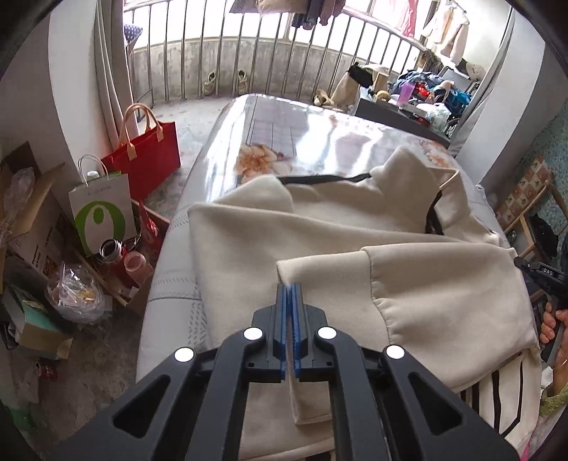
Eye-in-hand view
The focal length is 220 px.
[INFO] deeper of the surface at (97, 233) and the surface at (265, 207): surface at (97, 233)
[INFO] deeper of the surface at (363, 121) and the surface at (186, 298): surface at (363, 121)
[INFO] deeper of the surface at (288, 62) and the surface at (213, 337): surface at (288, 62)
